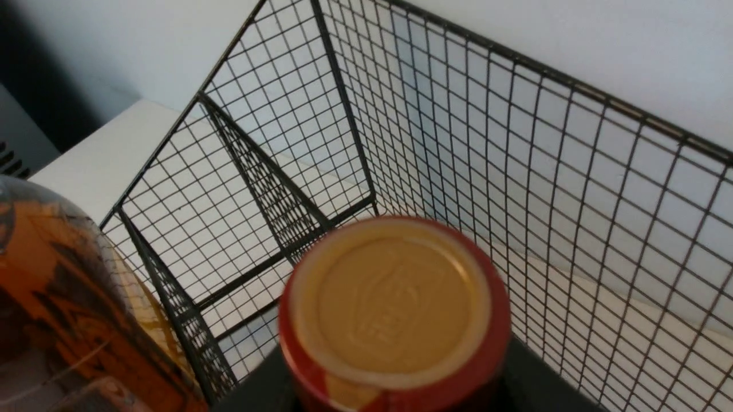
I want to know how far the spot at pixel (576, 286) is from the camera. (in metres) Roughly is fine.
Approximately 0.41 m
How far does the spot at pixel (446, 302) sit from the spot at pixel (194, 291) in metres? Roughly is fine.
Approximately 0.46 m
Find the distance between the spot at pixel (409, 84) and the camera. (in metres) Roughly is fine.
Approximately 0.38 m
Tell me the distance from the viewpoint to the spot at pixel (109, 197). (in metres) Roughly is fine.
Approximately 0.63 m
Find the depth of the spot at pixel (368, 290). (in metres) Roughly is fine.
Approximately 0.08 m
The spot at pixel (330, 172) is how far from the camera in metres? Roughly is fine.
Approximately 0.56 m
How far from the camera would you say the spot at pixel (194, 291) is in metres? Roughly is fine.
Approximately 0.50 m
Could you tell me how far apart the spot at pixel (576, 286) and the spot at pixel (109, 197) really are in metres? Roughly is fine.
Approximately 0.54 m
